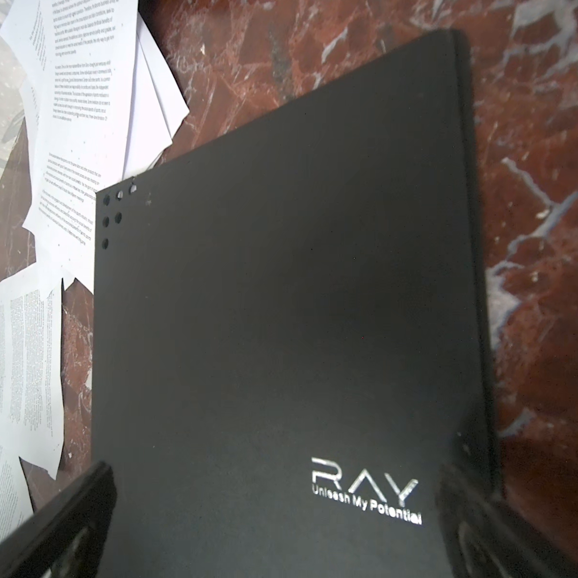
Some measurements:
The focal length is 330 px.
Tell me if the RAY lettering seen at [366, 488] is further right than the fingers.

Yes

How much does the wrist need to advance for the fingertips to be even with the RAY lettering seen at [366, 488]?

Roughly 1.5cm.

